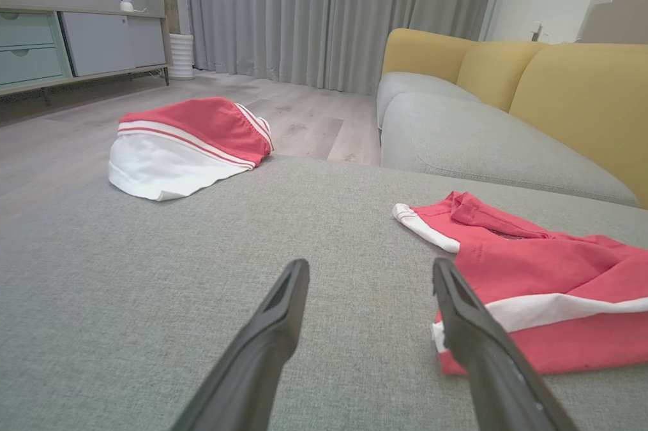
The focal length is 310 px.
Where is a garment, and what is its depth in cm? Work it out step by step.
Position in the image: (191, 142)
Endpoints: (109, 166), (269, 129)
Span in pixels = sqrt((269 - 109)**2 + (166 - 129)**2) = 164 px
Physical span ~ 19.8 cm
Depth = focal length * physical span / span in pixels = 310 * 19.8 / 164 = 37.4 cm
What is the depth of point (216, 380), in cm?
6.2
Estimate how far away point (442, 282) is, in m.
0.095
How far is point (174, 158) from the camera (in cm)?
35.8
